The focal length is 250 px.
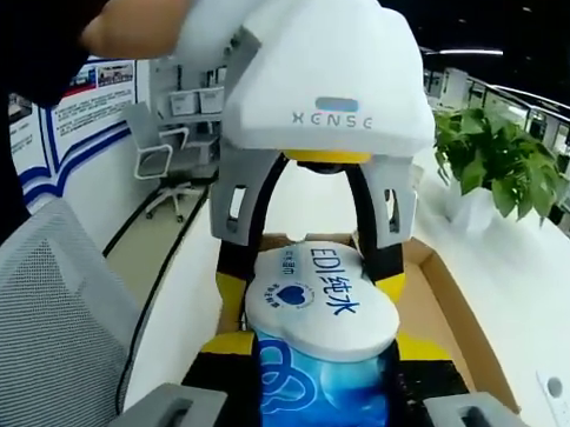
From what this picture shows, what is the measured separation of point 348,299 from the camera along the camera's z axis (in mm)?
109

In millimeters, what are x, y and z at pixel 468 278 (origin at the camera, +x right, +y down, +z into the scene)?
(334, 121, 357)

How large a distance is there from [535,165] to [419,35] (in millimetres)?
5641

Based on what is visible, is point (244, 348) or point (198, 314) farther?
point (198, 314)

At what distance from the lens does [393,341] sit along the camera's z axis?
0.089m

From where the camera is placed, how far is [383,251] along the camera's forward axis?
0.133m

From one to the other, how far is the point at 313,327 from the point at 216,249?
0.374 metres

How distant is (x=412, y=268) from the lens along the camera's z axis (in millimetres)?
351

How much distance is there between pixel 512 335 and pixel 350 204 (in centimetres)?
46.4

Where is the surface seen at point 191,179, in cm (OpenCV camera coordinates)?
(-91.0, -32.6, 226.9)

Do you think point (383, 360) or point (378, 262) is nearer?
point (383, 360)

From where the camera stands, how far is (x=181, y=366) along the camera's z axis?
246mm

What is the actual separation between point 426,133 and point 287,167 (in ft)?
2.447

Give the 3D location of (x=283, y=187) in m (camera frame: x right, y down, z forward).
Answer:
(-0.005, -0.069, 0.662)

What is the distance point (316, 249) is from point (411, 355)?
0.092 metres

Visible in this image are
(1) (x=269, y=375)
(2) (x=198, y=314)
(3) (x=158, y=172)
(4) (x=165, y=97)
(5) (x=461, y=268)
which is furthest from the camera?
(4) (x=165, y=97)

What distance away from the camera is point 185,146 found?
7.109ft

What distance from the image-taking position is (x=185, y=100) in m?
2.071

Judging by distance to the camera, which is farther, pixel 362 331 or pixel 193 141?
pixel 193 141

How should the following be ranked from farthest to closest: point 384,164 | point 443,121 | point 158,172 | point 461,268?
point 158,172 > point 443,121 > point 461,268 > point 384,164

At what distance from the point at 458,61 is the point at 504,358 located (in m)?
6.410

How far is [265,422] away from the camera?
0.234 feet

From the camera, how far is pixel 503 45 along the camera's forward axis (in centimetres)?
239.9
